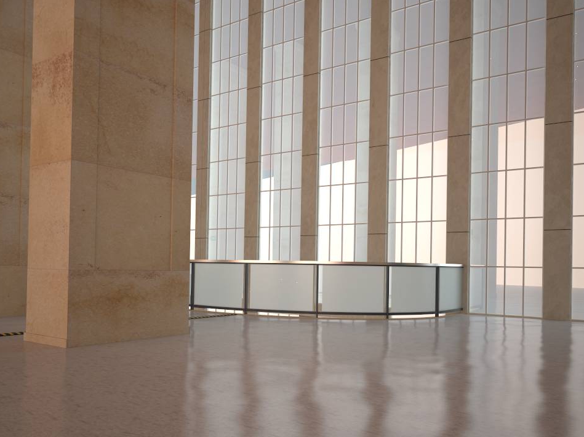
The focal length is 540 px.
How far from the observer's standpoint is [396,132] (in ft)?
71.0

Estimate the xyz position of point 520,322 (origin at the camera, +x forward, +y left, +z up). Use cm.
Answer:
(1620, -690, -316)

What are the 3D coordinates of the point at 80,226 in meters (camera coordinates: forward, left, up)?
(10.40, 4.01, -0.16)

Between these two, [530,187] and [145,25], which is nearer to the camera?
[145,25]

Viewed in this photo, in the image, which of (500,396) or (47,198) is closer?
(500,396)

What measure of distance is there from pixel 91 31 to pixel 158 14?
1.90 m

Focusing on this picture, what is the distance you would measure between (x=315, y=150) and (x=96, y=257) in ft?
47.1

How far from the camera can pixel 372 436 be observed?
499 centimetres

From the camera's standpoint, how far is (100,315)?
34.8 feet

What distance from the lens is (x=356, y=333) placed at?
12.9 metres

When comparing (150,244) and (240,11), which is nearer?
(150,244)

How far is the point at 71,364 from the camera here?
8351mm

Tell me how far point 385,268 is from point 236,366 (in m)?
13.6

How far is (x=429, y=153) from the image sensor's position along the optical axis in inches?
816

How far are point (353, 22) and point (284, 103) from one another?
179 inches

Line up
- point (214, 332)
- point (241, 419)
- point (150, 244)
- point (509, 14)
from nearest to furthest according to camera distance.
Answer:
point (241, 419) → point (150, 244) → point (214, 332) → point (509, 14)

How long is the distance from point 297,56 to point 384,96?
16.7ft

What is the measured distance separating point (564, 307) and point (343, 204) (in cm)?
925

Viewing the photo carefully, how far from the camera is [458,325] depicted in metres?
15.2

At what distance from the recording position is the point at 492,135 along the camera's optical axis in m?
19.4

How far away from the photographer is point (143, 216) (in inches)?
457

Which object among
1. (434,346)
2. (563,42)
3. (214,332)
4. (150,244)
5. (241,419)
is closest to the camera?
(241,419)

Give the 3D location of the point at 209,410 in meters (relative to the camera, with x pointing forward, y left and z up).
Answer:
(5.80, 0.90, -2.09)
